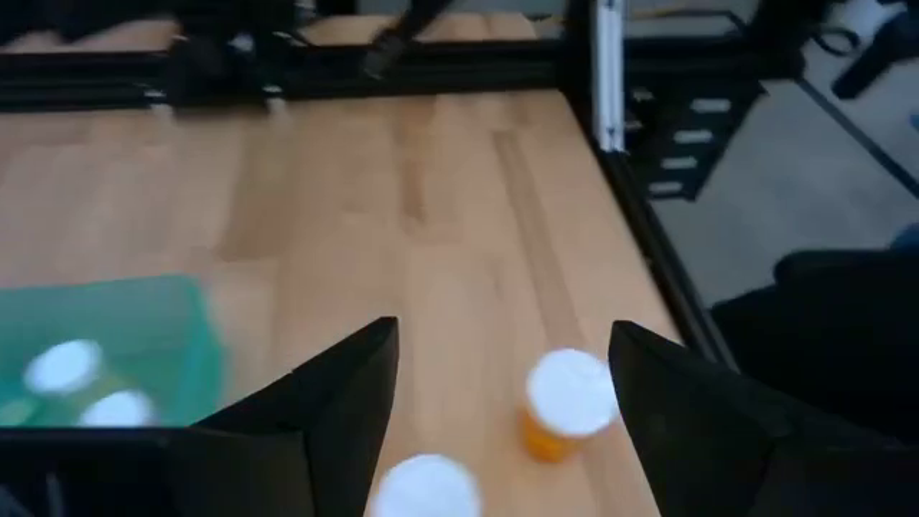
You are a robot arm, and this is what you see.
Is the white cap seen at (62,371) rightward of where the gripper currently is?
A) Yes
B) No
B
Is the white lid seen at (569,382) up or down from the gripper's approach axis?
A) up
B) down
B
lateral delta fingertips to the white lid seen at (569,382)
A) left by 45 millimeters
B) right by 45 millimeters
B
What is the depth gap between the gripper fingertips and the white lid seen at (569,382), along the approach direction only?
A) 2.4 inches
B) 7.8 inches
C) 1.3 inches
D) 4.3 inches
D
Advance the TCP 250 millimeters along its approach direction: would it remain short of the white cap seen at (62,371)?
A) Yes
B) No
B
